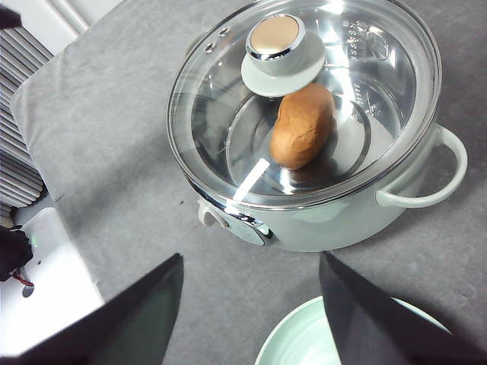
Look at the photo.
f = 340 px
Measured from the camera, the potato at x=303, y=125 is 0.326 m away.
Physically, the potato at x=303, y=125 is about 0.088 m in length.
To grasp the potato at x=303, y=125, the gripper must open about 0.055 m.
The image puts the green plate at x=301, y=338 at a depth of 0.333 m.
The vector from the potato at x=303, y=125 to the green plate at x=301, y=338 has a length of 0.205 m.
